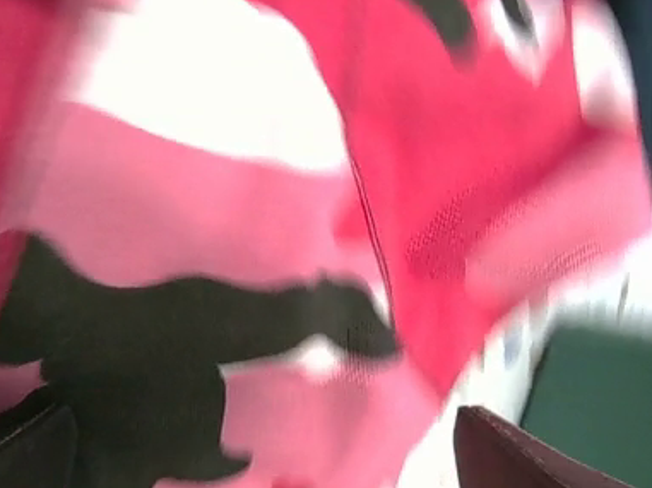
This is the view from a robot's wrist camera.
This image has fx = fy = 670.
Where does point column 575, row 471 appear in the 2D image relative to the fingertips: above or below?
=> below
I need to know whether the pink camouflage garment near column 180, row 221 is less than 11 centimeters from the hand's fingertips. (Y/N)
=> Y
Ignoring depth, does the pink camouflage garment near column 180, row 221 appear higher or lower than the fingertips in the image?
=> higher
